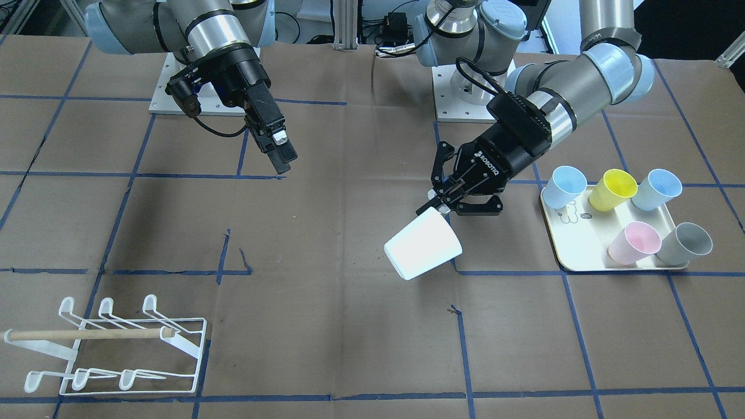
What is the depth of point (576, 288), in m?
0.864
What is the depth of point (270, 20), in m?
0.927
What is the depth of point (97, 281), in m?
0.819
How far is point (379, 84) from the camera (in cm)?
112.8
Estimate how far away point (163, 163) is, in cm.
96.8
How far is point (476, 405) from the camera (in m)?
0.739
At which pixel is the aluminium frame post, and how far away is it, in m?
(346, 12), 1.094 m
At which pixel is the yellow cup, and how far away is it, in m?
(614, 187), 0.941 m
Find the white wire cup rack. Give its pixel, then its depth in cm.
(88, 349), 74.9 cm
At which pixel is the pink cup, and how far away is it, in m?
(638, 240), 0.881 m
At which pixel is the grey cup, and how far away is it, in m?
(687, 241), 0.883 m
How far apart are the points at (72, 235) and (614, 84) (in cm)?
103.4
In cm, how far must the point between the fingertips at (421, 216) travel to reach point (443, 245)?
5.4
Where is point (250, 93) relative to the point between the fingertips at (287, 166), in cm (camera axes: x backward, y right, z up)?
7.5, -3.1, 8.3
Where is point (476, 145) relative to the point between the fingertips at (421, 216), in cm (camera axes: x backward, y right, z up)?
0.7, 7.4, 9.6
